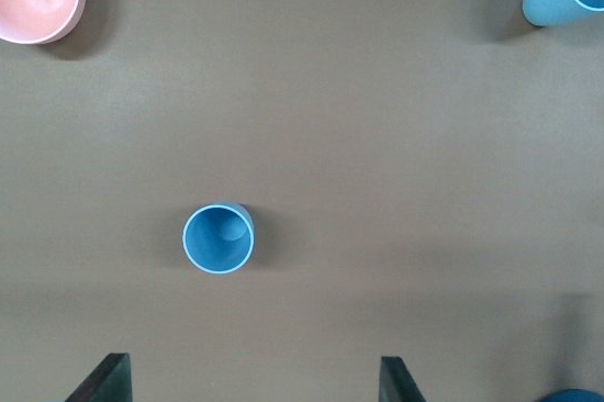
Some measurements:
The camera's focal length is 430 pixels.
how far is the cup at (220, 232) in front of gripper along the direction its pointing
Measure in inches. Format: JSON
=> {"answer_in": 16.1}
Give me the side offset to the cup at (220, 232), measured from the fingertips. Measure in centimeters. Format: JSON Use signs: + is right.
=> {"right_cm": -7.5}
